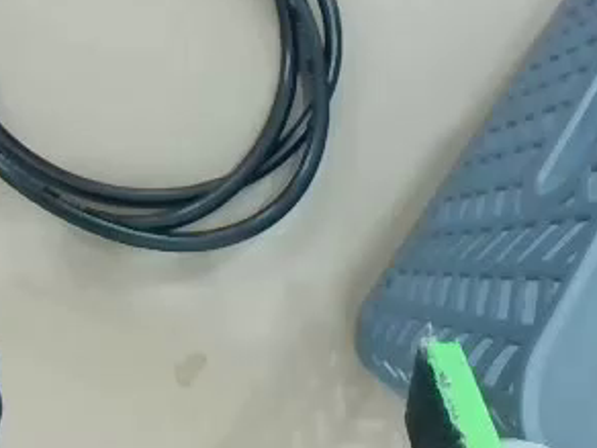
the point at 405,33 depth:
28 cm
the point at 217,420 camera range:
26 cm
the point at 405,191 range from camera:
28 cm
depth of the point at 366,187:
27 cm
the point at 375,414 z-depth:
27 cm
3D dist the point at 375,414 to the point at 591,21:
17 cm
